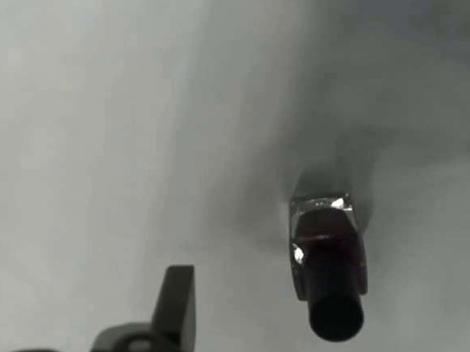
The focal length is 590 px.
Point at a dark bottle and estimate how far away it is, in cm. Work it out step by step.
Location: (324, 225)
Endpoints: (290, 261), (365, 256)
Size in the image = √((365 - 290)² + (261 - 256)²) = 75 px
Physical size ≈ 2.7 cm
Depth = focal length · physical size / size in the image = 590 · 2.7 / 75 = 21.2 cm
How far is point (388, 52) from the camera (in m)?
0.231
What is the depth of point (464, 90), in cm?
23.4
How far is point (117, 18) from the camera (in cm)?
23.4
